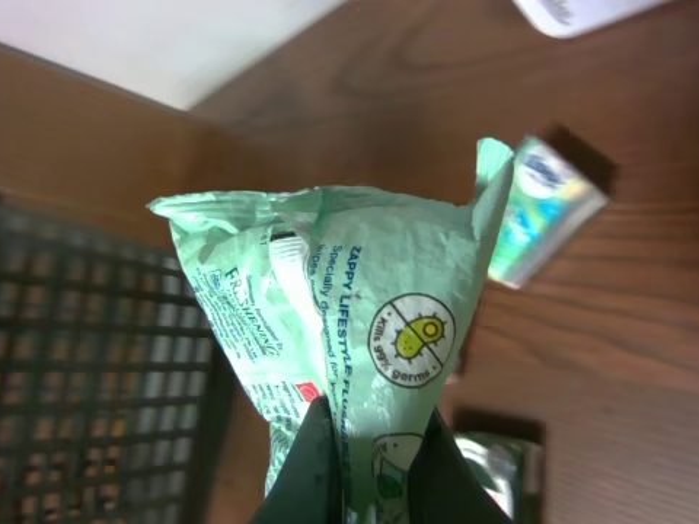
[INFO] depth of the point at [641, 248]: 0.238 m
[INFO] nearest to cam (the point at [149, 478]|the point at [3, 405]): the point at [3, 405]
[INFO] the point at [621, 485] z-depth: 0.227 m
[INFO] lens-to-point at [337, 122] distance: 0.475 m
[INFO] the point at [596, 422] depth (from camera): 0.241 m
